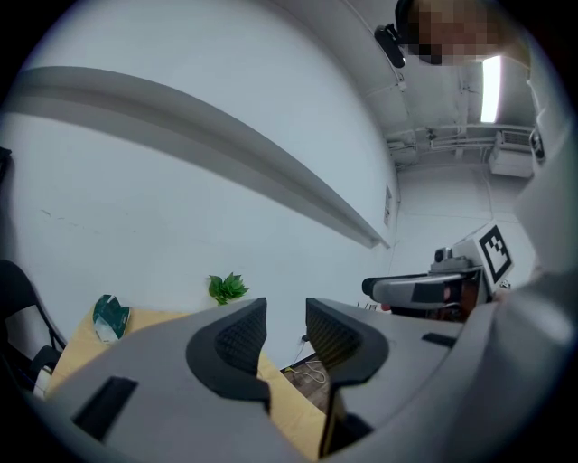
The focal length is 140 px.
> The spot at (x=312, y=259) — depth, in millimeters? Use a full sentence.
The spot at (x=312, y=259) has a depth from the camera of 936 mm.
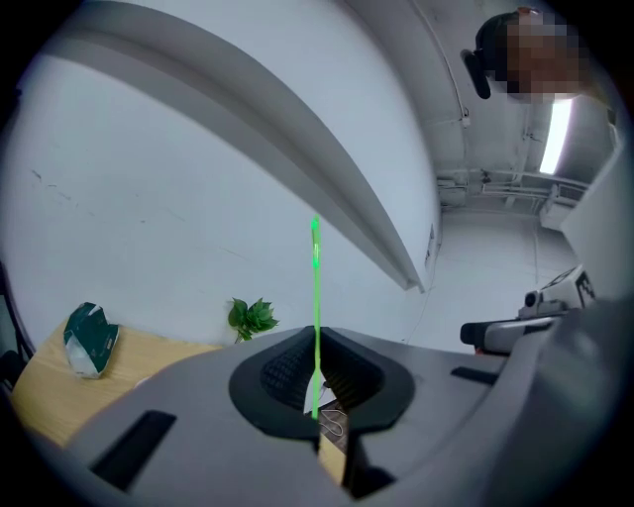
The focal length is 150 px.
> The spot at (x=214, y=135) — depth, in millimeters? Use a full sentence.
The spot at (x=214, y=135) has a depth from the camera of 314 mm.
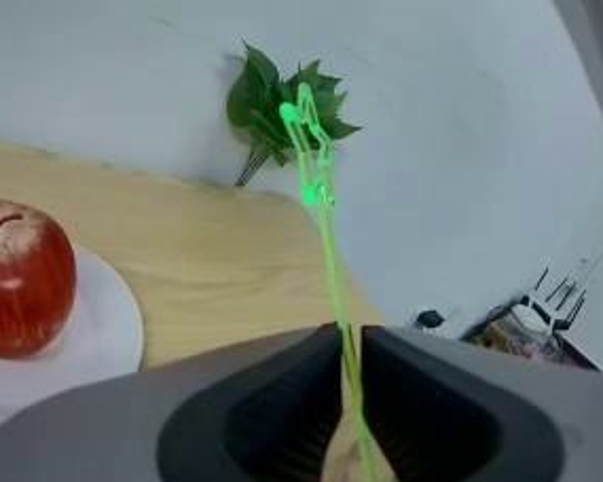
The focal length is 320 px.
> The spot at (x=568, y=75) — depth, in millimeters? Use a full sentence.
The spot at (x=568, y=75) has a depth from the camera of 610 mm.
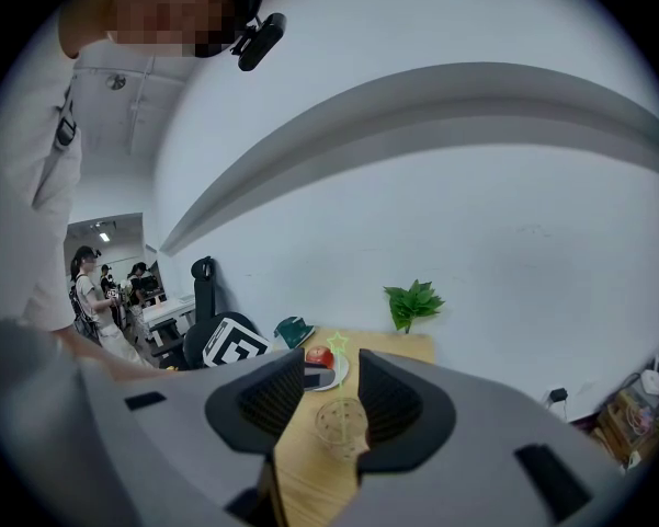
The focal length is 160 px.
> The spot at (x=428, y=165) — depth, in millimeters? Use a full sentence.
The spot at (x=428, y=165) has a depth from the camera of 409 mm.
